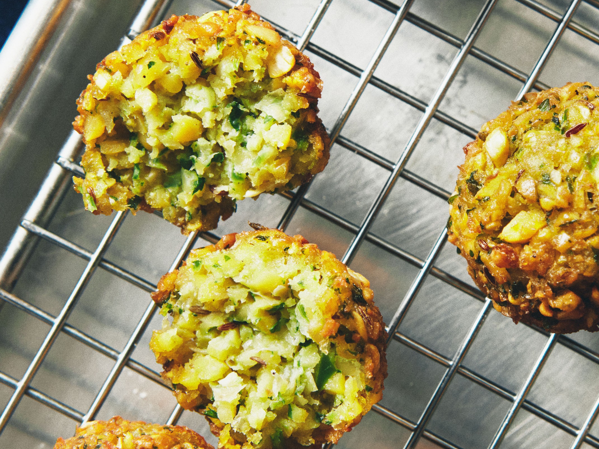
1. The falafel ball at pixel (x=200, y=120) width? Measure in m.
0.044 metres
